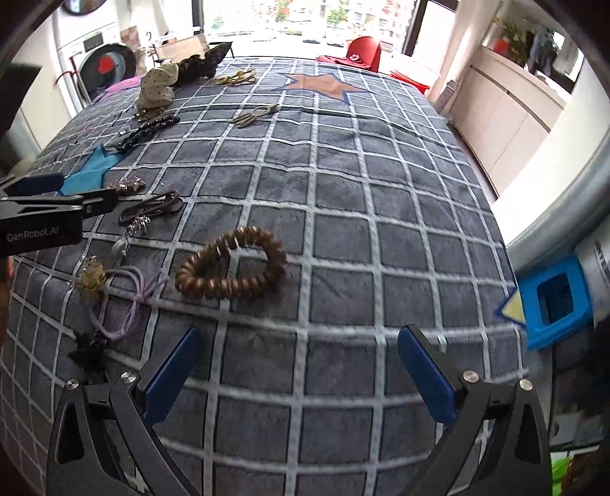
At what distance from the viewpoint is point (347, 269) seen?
13.6 centimetres

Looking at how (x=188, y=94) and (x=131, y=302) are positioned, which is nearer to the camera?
(x=131, y=302)

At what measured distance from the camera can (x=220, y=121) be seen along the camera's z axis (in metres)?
0.206

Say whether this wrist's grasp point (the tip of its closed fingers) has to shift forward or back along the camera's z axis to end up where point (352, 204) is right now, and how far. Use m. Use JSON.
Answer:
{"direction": "forward", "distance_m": 0.031}

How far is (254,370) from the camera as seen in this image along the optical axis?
0.106 m

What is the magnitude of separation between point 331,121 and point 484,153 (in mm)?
1577

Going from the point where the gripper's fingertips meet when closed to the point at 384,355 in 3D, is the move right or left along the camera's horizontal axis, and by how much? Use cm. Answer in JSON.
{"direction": "right", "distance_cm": 4.6}

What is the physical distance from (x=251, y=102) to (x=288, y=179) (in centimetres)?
14.8

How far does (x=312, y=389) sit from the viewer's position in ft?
0.342

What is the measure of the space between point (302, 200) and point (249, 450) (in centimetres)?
15.5

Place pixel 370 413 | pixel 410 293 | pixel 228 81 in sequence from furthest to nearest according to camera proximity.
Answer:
1. pixel 228 81
2. pixel 410 293
3. pixel 370 413

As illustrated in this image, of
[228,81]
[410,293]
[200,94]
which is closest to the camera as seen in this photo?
[410,293]

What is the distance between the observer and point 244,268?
0.131 m

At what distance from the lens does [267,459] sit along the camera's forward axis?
0.277ft

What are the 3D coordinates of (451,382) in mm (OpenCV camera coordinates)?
(53, 42, 61)

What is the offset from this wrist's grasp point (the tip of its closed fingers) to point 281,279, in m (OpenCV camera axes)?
(-0.010, -0.026, 0.001)

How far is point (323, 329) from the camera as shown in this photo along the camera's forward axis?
0.119 m

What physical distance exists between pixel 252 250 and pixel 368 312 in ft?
0.248

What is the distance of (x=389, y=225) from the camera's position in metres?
0.155

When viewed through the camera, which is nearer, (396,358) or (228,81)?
(396,358)

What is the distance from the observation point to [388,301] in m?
0.129

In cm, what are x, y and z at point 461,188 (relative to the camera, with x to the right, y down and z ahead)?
(16.9, -7.5, 19.2)

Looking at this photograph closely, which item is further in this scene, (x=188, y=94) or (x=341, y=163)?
(x=188, y=94)

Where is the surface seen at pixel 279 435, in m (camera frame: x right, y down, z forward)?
(-0.009, 0.085, 0.092)

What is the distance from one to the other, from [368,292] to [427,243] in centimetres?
6.4

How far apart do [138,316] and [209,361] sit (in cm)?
5.2

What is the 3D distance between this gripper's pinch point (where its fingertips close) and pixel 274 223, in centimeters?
6.5
